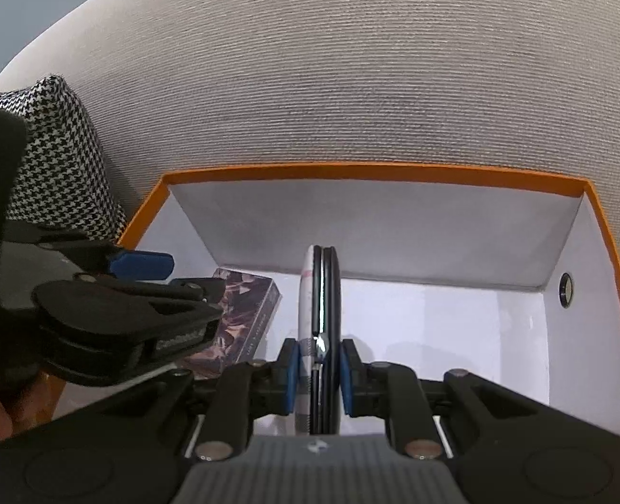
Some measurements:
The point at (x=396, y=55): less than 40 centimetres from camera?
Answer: yes
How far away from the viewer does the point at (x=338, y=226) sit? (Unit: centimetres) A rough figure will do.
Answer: 24 centimetres
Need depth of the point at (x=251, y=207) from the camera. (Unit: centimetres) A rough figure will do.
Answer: 25 centimetres
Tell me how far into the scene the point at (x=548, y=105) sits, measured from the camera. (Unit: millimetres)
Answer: 160 millimetres
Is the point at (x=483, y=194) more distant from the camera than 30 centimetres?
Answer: no
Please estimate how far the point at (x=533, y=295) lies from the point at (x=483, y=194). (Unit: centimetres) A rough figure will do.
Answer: 11 centimetres
